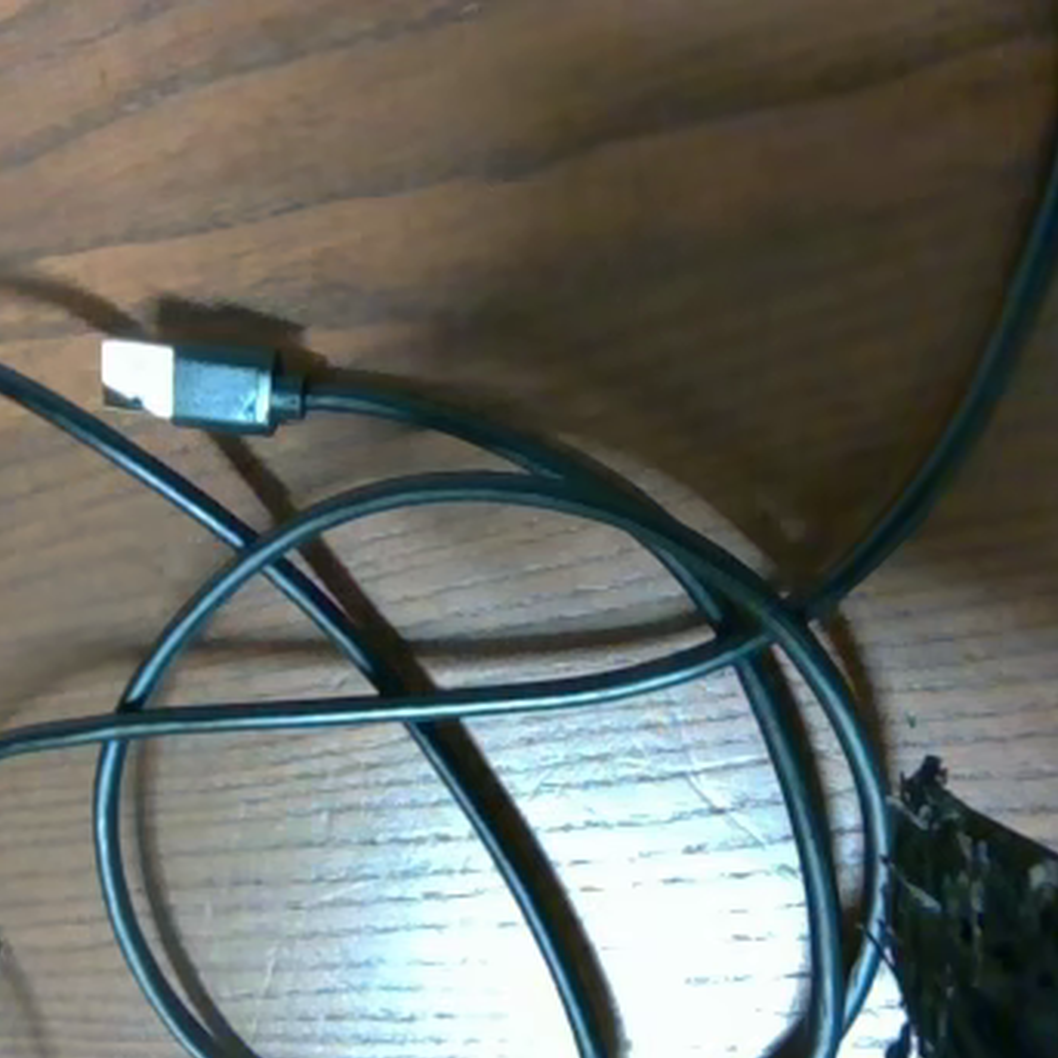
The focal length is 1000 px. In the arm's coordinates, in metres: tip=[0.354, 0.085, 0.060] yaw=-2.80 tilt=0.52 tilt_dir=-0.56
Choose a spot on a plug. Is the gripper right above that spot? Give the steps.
Plug: at (208, 387)
Spot straight below the gripper: (549, 756)
Offset right in the picture: about -0.054 m
Offset up in the picture: about 0.061 m
Picture right, in the arm's axes = (cos(yaw), sin(yaw)) = (cos(-2.80), sin(-2.80)) = (-0.942, -0.335)
Picture up, in the arm's axes = (-sin(yaw), cos(yaw)) = (0.335, -0.942)
Move = offset right * picture right + offset up * picture up = -0.054 * (-0.942, -0.335) + 0.061 * (0.335, -0.942) = (0.071, -0.039) m
Goal = tip + move = (0.354, 0.085) + (0.071, -0.039) = (0.425, 0.046) m
Length of the move = sqrt(0.071^2 + (-0.039)^2) = 0.081 m
Lined up (within 0.02 m)? 0.081 >= 0.02, so no
